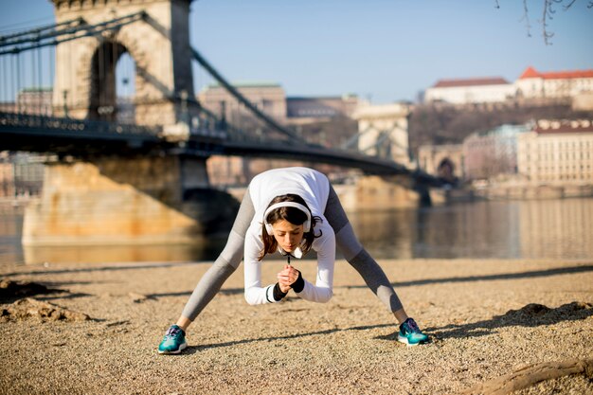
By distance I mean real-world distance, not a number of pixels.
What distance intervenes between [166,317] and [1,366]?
1678 millimetres

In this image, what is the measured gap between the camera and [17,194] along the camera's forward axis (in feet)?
208

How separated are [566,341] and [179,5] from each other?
80.1ft

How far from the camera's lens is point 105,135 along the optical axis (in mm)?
19938

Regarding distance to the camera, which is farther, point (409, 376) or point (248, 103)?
point (248, 103)

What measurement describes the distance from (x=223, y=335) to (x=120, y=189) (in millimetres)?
21056

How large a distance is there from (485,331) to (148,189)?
69.9 ft

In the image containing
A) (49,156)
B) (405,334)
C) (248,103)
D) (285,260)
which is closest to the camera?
(405,334)

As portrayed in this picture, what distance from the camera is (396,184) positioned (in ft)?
169

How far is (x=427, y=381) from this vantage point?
300cm

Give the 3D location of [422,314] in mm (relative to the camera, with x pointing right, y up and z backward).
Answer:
(847, -793, -4789)

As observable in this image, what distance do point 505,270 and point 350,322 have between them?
18.9 feet

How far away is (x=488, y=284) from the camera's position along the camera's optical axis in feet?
25.7

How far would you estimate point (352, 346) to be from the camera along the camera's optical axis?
12.2 feet

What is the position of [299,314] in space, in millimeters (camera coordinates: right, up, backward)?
(23, -822, -5008)

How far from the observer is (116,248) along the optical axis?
21875 mm

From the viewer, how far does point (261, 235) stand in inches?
126

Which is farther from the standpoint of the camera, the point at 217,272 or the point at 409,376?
the point at 217,272

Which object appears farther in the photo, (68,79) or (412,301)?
(68,79)

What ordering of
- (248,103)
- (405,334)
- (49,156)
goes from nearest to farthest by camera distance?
(405,334) < (49,156) < (248,103)

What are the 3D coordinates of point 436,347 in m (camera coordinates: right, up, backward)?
(0.70, -0.75, -3.56)

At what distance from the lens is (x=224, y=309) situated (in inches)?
216

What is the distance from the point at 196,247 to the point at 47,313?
1637 centimetres
